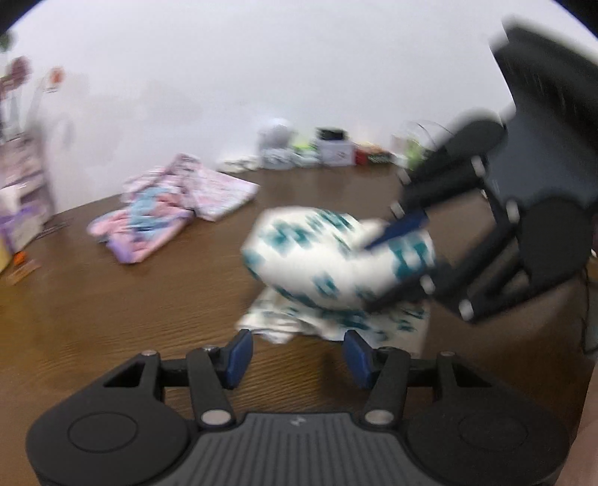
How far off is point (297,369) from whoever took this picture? 8.0 inches.
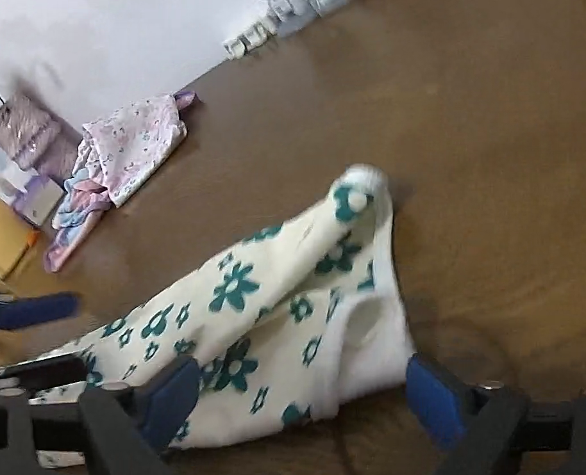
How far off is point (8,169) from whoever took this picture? 35.9 inches.
